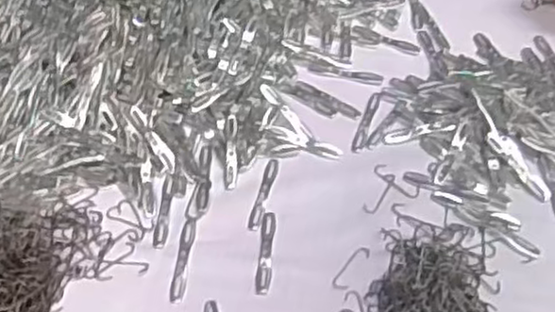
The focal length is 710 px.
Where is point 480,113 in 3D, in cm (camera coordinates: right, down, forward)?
(17.1, -3.6, 59.5)

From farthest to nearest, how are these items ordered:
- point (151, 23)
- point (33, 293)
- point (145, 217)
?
point (151, 23) > point (145, 217) > point (33, 293)

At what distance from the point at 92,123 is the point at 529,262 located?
14.54 inches

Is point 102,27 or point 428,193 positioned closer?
point 428,193

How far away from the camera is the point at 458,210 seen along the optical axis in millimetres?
556

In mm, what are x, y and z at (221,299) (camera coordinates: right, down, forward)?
(-41, 106, 519)

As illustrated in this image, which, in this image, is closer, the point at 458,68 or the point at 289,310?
the point at 289,310

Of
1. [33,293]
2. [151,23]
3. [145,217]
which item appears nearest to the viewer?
[33,293]

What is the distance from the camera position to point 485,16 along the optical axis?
0.692 meters

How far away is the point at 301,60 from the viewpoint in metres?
0.663

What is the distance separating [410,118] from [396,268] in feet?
0.500

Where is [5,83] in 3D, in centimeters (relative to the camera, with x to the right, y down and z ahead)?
(-23.9, -6.4, 61.5)

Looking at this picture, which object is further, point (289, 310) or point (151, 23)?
point (151, 23)

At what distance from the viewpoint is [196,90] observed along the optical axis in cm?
62.1

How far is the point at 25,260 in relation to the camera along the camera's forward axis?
0.493 metres

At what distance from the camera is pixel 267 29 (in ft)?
2.226

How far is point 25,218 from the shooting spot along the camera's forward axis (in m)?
0.569

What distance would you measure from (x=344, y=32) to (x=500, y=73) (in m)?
0.152

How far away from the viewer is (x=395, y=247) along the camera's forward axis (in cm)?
53.5

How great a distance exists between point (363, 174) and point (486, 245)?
0.112 metres

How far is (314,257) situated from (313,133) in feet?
0.393

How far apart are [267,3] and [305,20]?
4.1cm

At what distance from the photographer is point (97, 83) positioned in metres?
0.610
